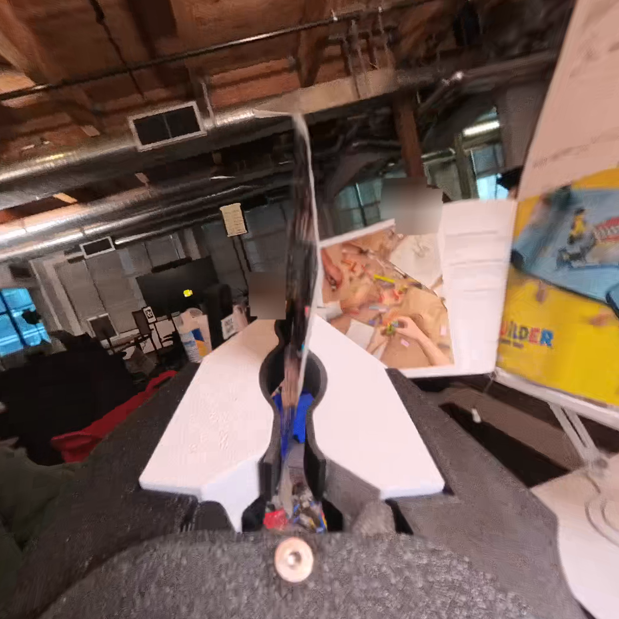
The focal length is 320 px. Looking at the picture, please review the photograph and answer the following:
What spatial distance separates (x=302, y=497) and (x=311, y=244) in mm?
449

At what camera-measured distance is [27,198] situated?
3.44m

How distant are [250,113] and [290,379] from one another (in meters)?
4.05

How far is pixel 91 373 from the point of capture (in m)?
1.25

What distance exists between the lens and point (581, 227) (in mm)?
302

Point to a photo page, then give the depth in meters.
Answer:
(385, 304), 0.394 meters

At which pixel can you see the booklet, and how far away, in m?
(593, 283), 0.283 m

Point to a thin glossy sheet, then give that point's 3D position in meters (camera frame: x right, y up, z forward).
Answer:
(303,221), at (-0.002, 0.025, 0.097)

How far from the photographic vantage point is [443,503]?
6.0 centimetres

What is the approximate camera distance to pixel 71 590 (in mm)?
43

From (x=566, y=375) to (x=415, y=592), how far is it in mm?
325

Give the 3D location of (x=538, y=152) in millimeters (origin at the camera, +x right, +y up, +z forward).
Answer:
(252, 171, 385)

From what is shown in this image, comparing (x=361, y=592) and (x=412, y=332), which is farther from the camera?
(x=412, y=332)

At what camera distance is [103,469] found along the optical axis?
0.204 ft

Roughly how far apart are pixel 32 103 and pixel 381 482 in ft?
15.86

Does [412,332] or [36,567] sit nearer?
[36,567]

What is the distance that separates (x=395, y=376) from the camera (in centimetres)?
9.2

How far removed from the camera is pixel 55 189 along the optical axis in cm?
346.3

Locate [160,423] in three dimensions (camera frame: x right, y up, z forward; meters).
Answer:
(-0.036, -0.028, 0.073)
